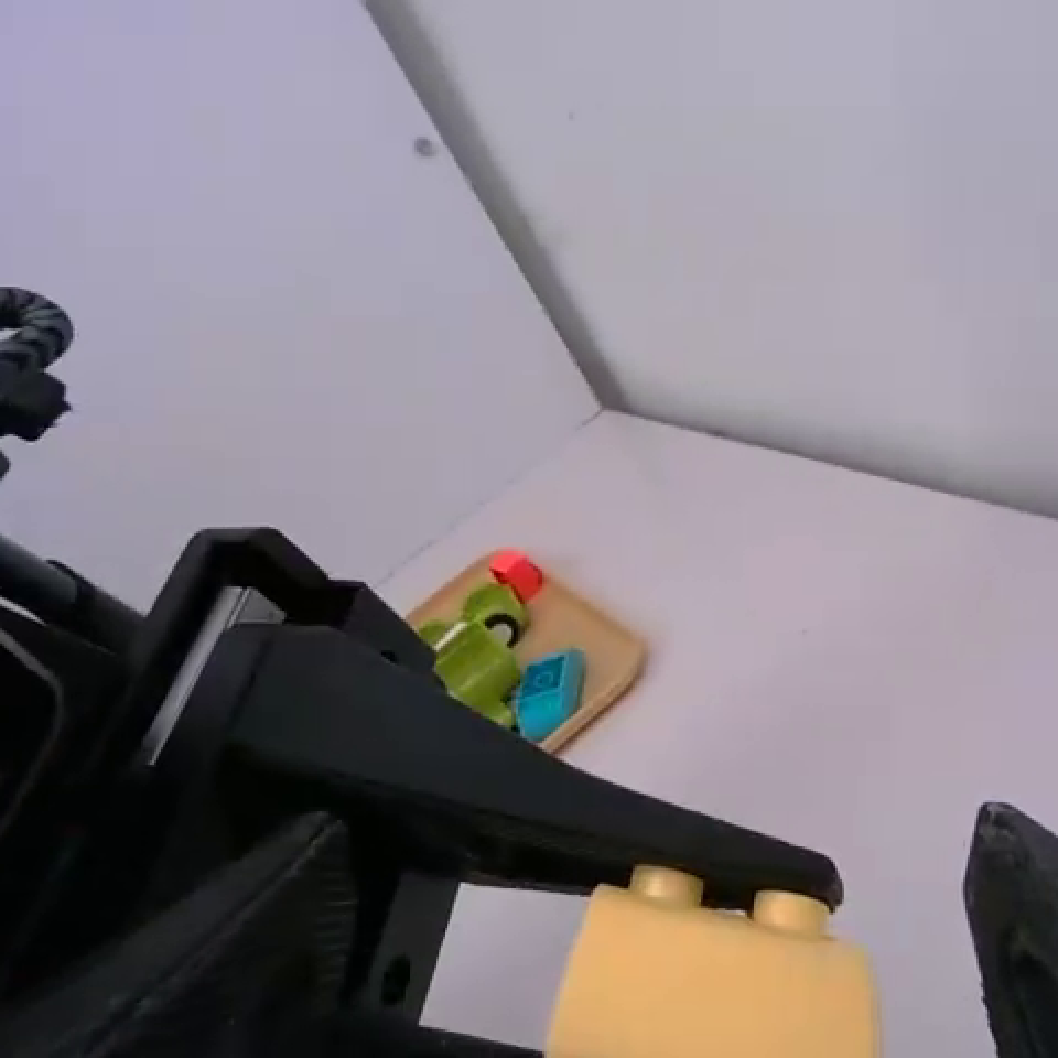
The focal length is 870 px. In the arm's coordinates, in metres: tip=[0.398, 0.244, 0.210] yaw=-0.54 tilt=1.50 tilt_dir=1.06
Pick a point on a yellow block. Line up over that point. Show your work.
Yellow block: pixel (715, 1006)
Going straight down, the gripper lands at: (681, 888)
Offset right in the image ≈ 0.002 m
Offset up in the image ≈ -0.014 m
Image right, in the arm's axes = (cos(yaw), sin(yaw)) = (cos(-0.54), sin(-0.54)) = (0.858, -0.514)
Image up, in the arm's axes = (-sin(yaw), cos(yaw)) = (0.514, 0.858)
Move = offset right × image right + offset up × image up = 0.002 × (0.858, -0.514) + (-0.014) × (0.514, 0.858) = (-0.005, -0.013) m
Goal = tip + move = (0.398, 0.244) + (-0.005, -0.013) = (0.393, 0.231) m
Distance to move = √((-0.005)² + (-0.013)²) = 0.014 m
Lined up already (within 0.02 m)? 0.014 < 0.02, so yes
